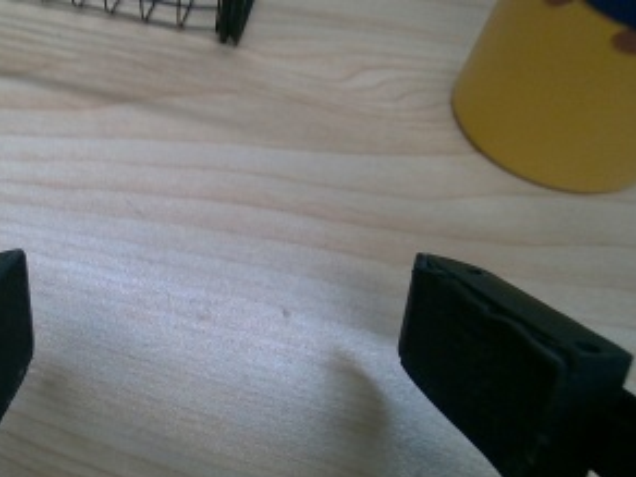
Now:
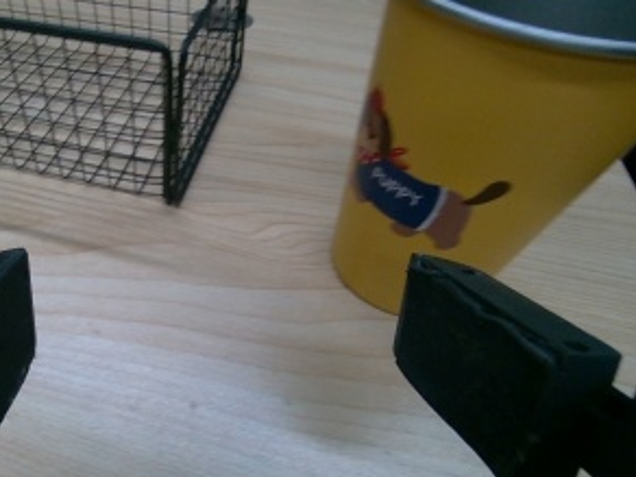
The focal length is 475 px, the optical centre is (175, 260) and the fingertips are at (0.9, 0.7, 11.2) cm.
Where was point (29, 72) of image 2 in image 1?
out of view
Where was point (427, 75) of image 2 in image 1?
out of view
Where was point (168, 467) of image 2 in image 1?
[260, 397]
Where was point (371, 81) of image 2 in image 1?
out of view
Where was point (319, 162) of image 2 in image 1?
out of view
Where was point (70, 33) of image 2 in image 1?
out of view
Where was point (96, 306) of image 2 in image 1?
[136, 177]
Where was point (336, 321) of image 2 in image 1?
[469, 197]
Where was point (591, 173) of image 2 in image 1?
out of view
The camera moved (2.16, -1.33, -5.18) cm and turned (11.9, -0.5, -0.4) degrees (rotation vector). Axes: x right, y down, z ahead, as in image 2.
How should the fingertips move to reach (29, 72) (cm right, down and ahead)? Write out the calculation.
Same point in image 1: out of view, so can't triangulate
Estimated depth: about 30.9 cm
Right of the camera = (x - centre x) * depth / focal length = (29 - 175) * 30.9 / 475 = -9.5 cm
Down from the camera = (y - centre y) * depth / focal length = (72 - 260) * 30.9 / 475 = -12.2 cm
Offset = (right, down, depth) - fingertips = (-9.5, -12.2, 30.9) - (0.9, 0.7, 11.2) = (-10.4, -12.9, 19.7) cm
Is that point where the fingertips would close? no
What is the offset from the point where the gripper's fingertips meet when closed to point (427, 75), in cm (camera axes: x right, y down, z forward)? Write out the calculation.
Same point in image 1: out of view, so can't triangulate
Estimated depth: about 12.2 cm
Right of the camera = (x - centre x) * depth / focal length = (427 - 175) * 12.2 / 475 = 6.5 cm
Down from the camera = (y - centre y) * depth / focal length = (75 - 260) * 12.2 / 475 = -4.8 cm
Offset = (right, down, depth) - fingertips = (6.5, -4.8, 12.2) - (0.9, 0.7, 11.2) = (5.6, -5.5, 1.0) cm
Is that point where the fingertips would close? no
